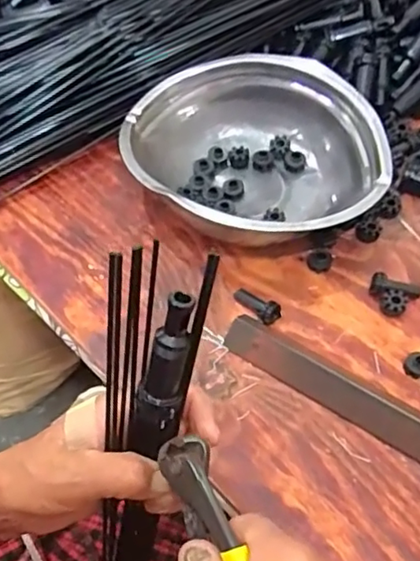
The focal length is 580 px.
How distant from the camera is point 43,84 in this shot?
22.51 inches

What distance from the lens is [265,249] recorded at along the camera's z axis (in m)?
0.51

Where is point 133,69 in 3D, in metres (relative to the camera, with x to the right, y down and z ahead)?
(-0.075, -0.197, 0.589)

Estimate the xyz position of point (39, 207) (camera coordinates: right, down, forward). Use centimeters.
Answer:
(-16.1, -6.6, 54.9)

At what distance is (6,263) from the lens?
0.52 metres

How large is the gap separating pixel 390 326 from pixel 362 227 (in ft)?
0.31

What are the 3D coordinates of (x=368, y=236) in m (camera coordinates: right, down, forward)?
(0.132, -0.034, 0.514)

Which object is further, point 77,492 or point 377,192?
point 377,192

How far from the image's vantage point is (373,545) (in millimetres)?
368

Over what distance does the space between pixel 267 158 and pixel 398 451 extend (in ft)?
0.95

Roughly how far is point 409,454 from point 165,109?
36.0cm

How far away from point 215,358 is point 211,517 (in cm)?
19.1

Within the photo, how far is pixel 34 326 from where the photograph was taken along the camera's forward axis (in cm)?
106.9

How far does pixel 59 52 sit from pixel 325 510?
473 mm

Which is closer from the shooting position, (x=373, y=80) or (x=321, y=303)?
(x=321, y=303)

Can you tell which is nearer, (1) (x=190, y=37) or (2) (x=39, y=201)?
(2) (x=39, y=201)

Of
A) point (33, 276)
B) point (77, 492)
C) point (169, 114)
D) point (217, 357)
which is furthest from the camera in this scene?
point (169, 114)

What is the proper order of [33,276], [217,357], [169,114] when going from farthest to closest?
[169,114]
[33,276]
[217,357]

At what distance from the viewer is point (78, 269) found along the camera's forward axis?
0.51m

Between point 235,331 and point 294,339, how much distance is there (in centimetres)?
4.8

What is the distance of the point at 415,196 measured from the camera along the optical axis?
541 millimetres

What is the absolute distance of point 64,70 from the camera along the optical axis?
57.5cm

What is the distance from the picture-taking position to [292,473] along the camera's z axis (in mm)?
399
